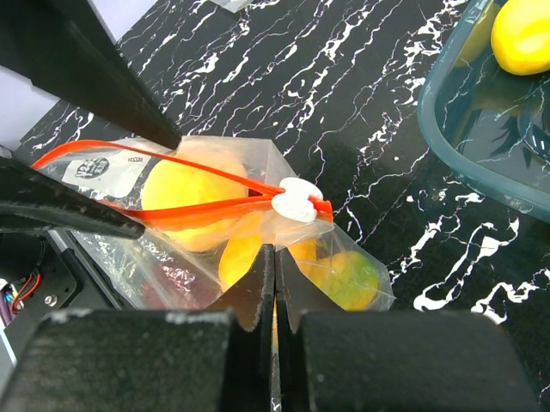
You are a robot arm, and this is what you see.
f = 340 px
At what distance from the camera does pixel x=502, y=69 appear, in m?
Close to 0.356 meters.
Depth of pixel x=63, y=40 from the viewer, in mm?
Depth: 104 millimeters.
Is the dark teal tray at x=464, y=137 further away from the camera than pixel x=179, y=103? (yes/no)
No
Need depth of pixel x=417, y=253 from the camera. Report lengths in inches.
The camera is 12.2 inches from pixel x=417, y=253.
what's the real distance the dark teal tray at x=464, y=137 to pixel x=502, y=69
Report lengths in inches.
Straight line: 3.6 inches.
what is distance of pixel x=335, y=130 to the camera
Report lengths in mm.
I'd say 391 millimeters.
